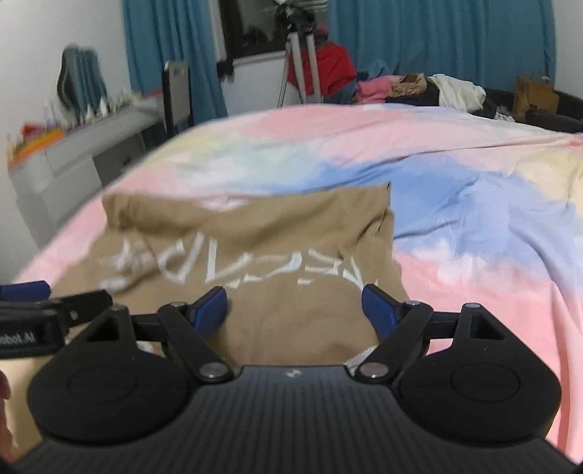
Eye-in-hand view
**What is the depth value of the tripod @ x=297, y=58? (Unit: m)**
1.009

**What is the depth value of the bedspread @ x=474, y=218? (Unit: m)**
0.266

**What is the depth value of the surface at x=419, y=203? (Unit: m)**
0.305

